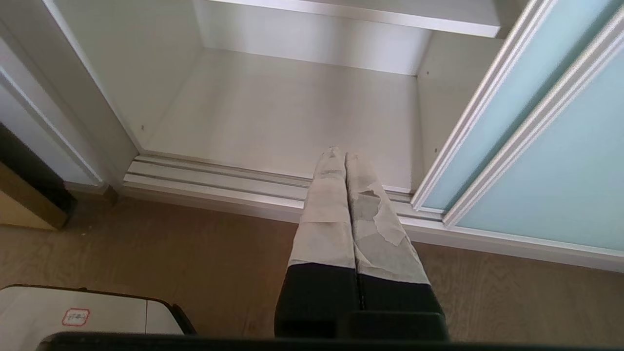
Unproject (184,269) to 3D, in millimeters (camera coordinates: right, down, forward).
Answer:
(-306, 220, 743)

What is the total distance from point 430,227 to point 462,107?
30.3 centimetres

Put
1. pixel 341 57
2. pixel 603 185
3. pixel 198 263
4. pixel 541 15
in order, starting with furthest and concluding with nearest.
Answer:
1. pixel 341 57
2. pixel 198 263
3. pixel 603 185
4. pixel 541 15

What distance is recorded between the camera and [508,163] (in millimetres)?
538

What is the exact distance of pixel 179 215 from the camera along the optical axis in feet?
2.679

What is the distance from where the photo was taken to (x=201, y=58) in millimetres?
1048

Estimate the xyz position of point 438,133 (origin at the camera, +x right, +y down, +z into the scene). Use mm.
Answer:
(297, -103, 746)

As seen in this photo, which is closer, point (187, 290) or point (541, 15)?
point (541, 15)

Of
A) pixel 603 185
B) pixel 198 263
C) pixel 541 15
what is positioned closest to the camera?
pixel 541 15

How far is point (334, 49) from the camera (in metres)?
1.014

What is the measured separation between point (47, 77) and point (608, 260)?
1.301 metres

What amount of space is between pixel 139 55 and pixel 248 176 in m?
0.393

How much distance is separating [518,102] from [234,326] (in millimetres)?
684

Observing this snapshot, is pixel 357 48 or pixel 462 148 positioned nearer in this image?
pixel 462 148

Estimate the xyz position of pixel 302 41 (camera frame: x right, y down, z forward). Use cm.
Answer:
(-3.5, -44.3, 102.1)

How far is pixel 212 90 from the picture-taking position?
969 mm

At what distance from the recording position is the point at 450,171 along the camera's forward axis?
62.8cm

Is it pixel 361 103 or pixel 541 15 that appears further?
pixel 361 103

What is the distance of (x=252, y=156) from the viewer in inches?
33.14

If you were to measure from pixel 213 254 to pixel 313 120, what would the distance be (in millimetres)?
457

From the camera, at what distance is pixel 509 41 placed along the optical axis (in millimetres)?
400

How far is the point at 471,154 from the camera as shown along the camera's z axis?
0.574 m

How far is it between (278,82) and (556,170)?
2.502 ft
